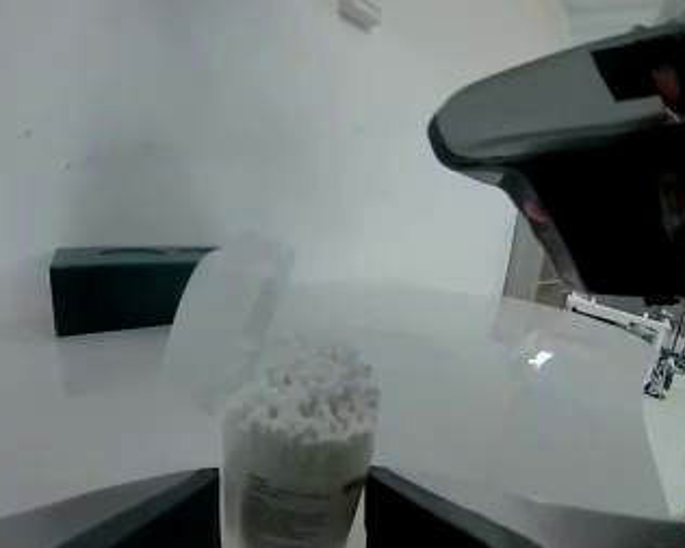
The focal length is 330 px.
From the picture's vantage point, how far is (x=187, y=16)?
1.237 ft

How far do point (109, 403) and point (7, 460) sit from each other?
7.2cm

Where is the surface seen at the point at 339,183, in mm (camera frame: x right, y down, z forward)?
(-4, -176, 631)

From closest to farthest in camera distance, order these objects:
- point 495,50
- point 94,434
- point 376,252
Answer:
point 94,434
point 376,252
point 495,50

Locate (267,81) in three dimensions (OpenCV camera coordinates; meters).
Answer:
(-0.111, -0.313, 0.486)

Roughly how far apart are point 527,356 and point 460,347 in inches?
3.81

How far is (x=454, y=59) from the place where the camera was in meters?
0.83

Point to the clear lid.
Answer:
[226, 304]

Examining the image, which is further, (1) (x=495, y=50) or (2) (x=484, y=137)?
(1) (x=495, y=50)

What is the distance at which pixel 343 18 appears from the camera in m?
0.56

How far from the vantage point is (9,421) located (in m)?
0.12

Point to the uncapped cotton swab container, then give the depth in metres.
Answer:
(298, 462), 0.069 metres

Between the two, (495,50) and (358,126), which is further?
(495,50)

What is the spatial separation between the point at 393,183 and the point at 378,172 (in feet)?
0.19

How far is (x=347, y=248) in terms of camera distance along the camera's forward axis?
678mm

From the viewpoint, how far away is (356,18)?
1.873 ft

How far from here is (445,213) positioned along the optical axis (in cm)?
91.9

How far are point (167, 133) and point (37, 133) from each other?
16.9 cm

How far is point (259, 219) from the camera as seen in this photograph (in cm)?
52.5
